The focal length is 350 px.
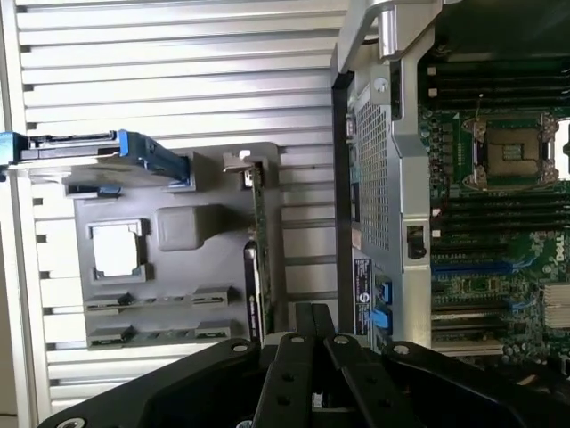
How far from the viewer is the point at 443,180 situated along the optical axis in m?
0.35

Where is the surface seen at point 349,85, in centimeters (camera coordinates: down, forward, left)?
(-13.0, 34.2, -6.4)

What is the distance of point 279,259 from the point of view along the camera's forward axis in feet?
1.23

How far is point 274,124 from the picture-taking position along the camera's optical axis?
14.84 inches

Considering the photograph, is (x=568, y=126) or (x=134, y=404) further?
(x=568, y=126)

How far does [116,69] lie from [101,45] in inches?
1.18

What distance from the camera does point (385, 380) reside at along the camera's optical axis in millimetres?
83

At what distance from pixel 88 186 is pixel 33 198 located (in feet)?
0.31

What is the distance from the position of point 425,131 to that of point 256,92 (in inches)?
7.08

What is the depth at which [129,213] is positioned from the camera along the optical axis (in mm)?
368

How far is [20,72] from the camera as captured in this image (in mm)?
370

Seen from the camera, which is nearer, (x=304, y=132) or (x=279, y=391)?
(x=279, y=391)

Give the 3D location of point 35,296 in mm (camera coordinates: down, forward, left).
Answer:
(86, 380, 273)

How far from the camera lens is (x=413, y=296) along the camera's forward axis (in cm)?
20.8

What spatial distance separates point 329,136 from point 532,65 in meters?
0.21

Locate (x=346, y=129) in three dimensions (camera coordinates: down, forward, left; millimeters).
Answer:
(-88, 348, -62)

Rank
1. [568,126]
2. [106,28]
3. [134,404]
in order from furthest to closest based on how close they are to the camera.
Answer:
[106,28] → [568,126] → [134,404]

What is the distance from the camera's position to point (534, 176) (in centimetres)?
35.4

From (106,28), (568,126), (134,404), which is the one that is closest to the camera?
(134,404)

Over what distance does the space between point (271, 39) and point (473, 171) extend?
0.830 feet

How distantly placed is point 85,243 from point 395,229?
320 mm

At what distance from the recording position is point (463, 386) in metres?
0.08

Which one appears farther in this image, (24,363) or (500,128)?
(24,363)
